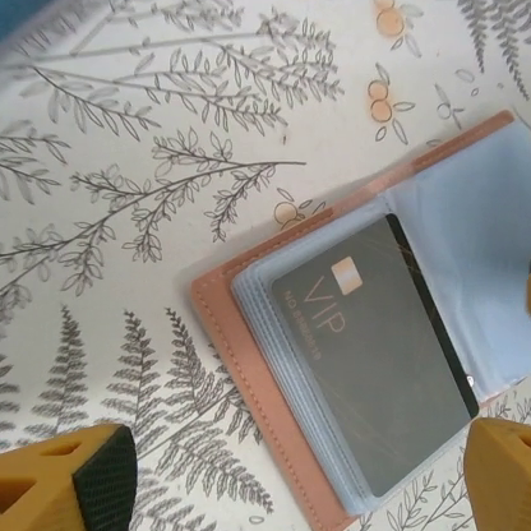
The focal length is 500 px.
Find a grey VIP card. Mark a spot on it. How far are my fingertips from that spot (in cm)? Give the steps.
Where the fingertips would meet: at (298, 446), depth ≈ 9.3 cm
Grey VIP card: at (358, 306), depth ≈ 17.6 cm
Ahead = object depth - fingertip depth = 17.6 - 9.3 = 8.3 cm
Right of the fingertips ≈ 2.2 cm
Down from the fingertips ≈ -1.8 cm
Distance = √(ahead² + right² + down²) = √(8.3² + 2.2² + (-1.8)²) = 8.8 cm
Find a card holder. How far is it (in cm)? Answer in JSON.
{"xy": [456, 208], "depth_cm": 19.5}
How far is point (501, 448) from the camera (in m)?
0.078
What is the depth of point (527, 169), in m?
0.205
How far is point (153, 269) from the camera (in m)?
0.159
